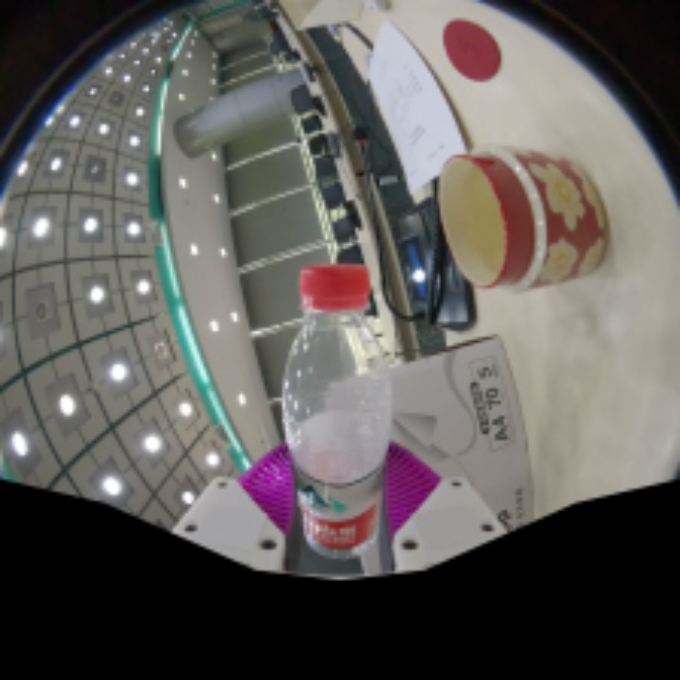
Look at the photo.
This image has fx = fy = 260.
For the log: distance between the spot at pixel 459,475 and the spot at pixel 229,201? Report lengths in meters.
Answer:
Close to 6.308 meters.
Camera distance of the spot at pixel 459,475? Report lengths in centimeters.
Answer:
23.7 centimeters from the camera.
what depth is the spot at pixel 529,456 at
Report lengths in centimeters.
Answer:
The spot at pixel 529,456 sits about 22.7 centimeters away.
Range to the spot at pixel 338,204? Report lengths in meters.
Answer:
Around 4.588 meters.
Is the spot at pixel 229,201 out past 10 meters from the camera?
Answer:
No.
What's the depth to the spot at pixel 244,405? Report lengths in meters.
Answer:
Somewhere near 4.055 meters.
